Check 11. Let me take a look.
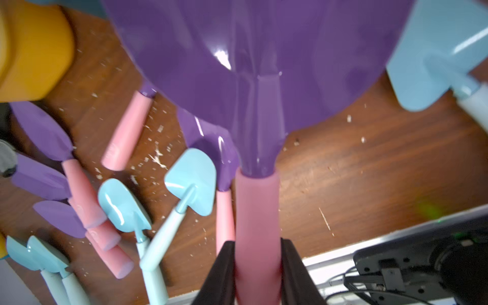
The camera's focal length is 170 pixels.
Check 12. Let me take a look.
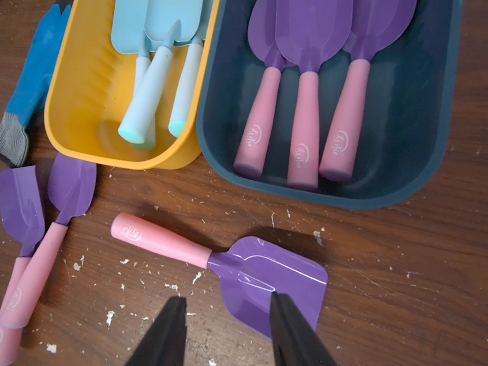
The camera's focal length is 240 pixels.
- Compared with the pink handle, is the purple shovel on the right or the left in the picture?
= right
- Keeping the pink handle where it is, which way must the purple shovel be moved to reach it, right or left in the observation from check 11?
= left
